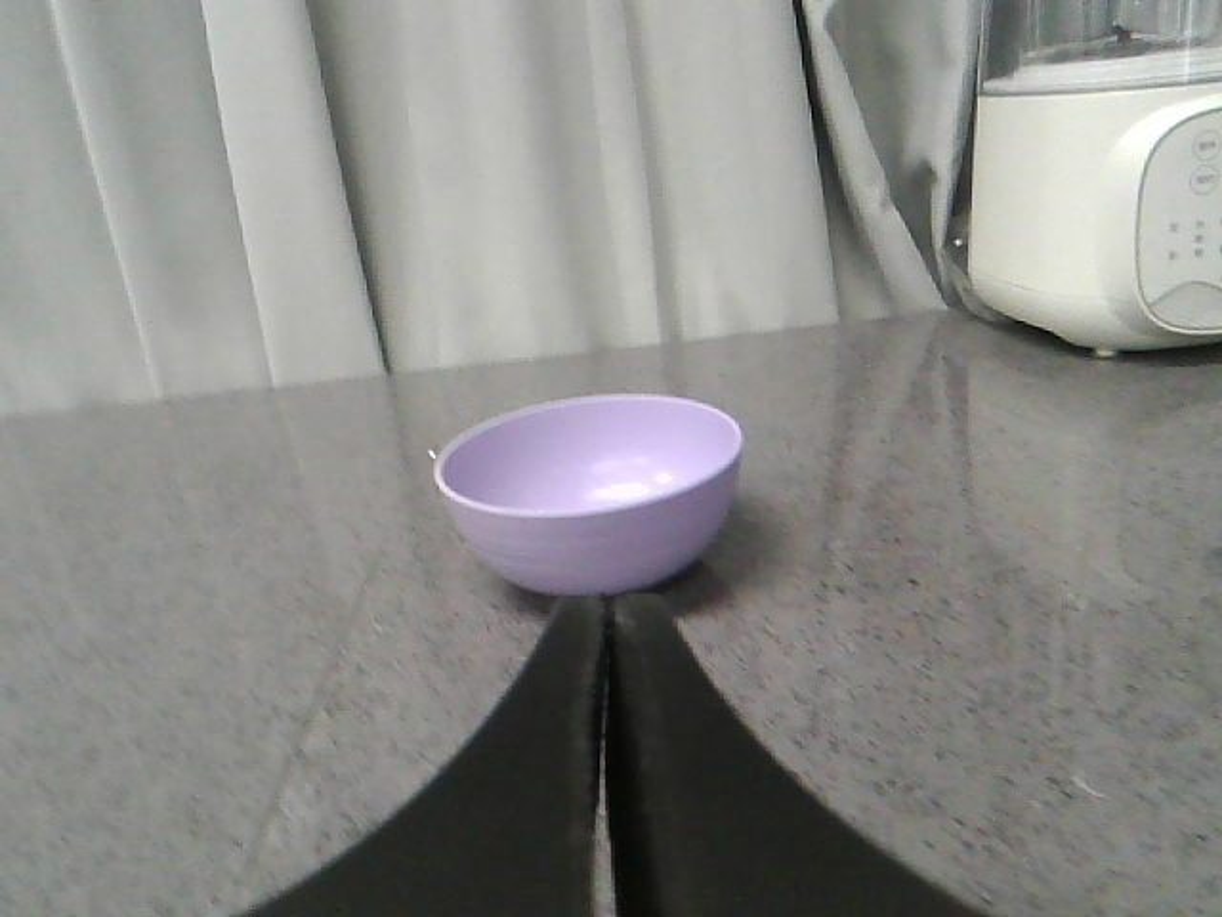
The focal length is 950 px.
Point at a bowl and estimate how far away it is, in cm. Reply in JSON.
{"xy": [562, 488], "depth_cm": 46.1}
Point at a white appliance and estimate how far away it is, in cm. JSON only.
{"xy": [1096, 153], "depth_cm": 57.5}
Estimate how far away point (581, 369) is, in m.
0.745
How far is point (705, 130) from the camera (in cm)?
75.3
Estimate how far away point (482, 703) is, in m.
0.348
